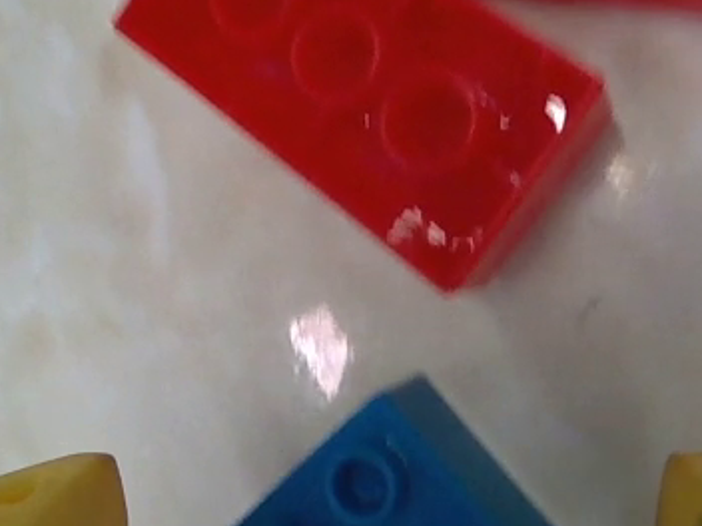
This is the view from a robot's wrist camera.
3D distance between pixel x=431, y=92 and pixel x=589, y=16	3.2 cm
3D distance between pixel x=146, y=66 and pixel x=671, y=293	9.6 cm
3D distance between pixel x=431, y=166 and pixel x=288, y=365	4.7 cm
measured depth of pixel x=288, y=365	12.9 cm
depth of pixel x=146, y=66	14.0 cm
